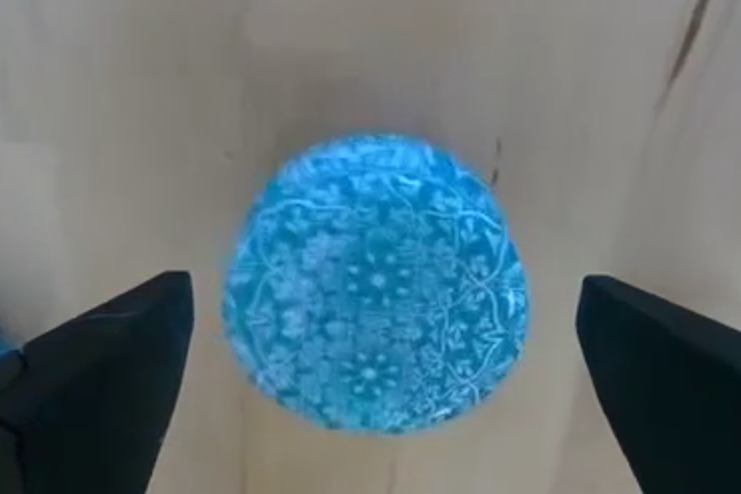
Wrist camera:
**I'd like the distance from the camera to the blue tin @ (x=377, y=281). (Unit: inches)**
Roughly 4.3 inches.

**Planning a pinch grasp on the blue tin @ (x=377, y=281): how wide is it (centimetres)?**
Roughly 5.3 centimetres.

